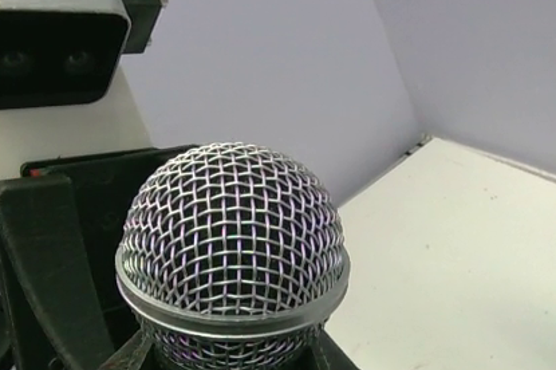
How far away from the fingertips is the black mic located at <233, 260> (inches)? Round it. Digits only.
2
